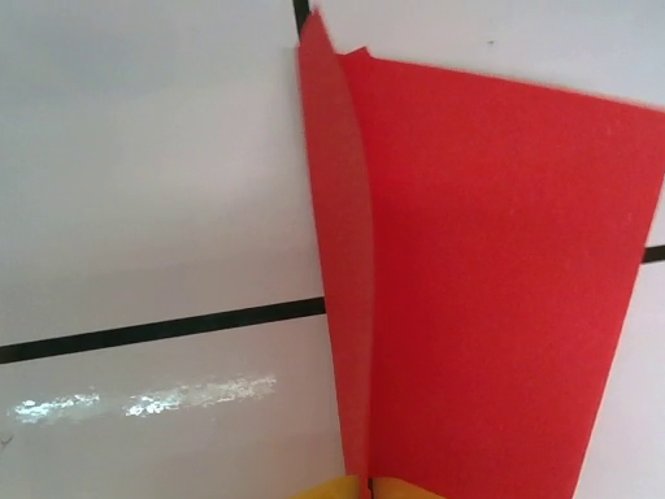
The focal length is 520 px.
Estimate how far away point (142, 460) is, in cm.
11.4
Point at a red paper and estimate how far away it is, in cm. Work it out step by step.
Pixel: (516, 189)
Opposite edges: (320, 246), (619, 328)
Size in the image = sqrt((619 - 320)^2 + (328 - 246)^2) = 310 px
Real size ≈ 7.4 cm
Distance = focal length * real size / size in the image = 520 * 7.4 / 310 = 12.4 cm
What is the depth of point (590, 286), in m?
0.12
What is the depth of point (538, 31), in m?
0.13
